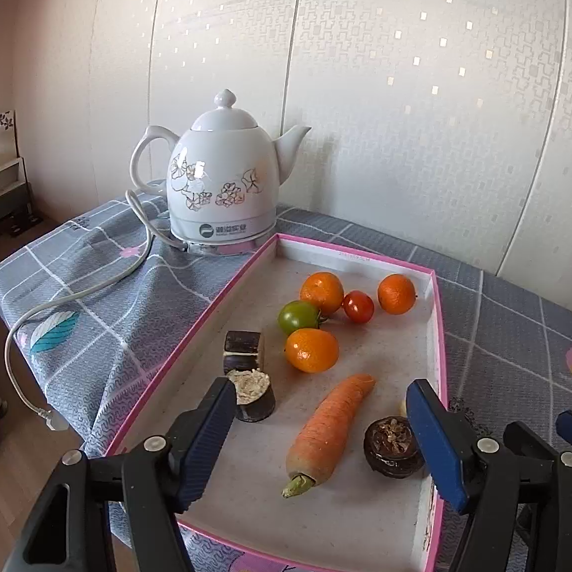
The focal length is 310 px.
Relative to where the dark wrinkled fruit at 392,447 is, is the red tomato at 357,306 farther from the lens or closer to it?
farther
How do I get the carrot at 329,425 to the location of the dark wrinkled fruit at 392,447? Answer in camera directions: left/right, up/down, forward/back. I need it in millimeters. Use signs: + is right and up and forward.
+38, -16, -2
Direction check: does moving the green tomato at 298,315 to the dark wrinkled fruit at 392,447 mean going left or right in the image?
right
